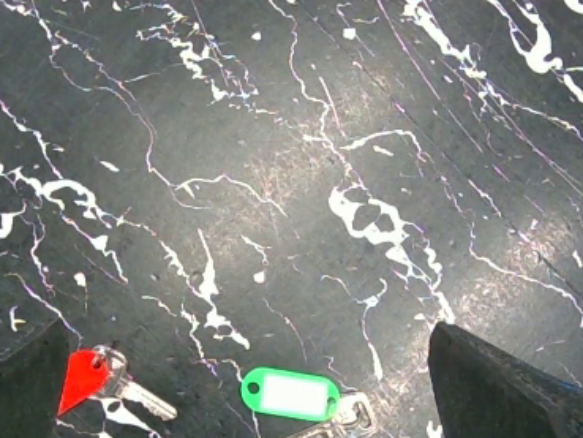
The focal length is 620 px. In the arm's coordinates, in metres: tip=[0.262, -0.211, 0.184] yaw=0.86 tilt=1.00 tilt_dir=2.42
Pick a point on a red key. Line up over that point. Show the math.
Red key: at (86, 378)
Where the gripper would land: (244, 339)
Offset right in the image ≈ -0.078 m
Offset up in the image ≈ -0.020 m
Image right, in the arm's axes = (cos(yaw), sin(yaw)) = (cos(0.86), sin(0.86)) = (0.652, 0.758)
Image up, in the arm's axes = (-sin(yaw), cos(yaw)) = (-0.758, 0.652)
Move = offset right * image right + offset up * image up = -0.078 * (0.652, 0.758) + (-0.020) * (-0.758, 0.652) = (-0.036, -0.072) m
Goal = tip + move = (0.262, -0.211) + (-0.036, -0.072) = (0.226, -0.283) m
Length of the move = sqrt((-0.036)^2 + (-0.072)^2) = 0.080 m
Already lined up (within 0.02 m)? 0.080 >= 0.02, so no
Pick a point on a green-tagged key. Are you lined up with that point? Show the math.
Green-tagged key: at (272, 391)
Where the gripper would land: (244, 339)
Offset right in the image ≈ 0.014 m
Offset up in the image ≈ -0.026 m
Image right, in the arm's axes = (cos(yaw), sin(yaw)) = (cos(0.86), sin(0.86)) = (0.652, 0.758)
Image up, in the arm's axes = (-sin(yaw), cos(yaw)) = (-0.758, 0.652)
Move = offset right * image right + offset up * image up = 0.014 * (0.652, 0.758) + (-0.026) * (-0.758, 0.652) = (0.029, -0.006) m
Goal = tip + move = (0.262, -0.211) + (0.029, -0.006) = (0.291, -0.217) m
Length of the move = sqrt(0.029^2 + (-0.006)^2) = 0.030 m
Lined up (within 0.02 m)? 0.030 >= 0.02, so no
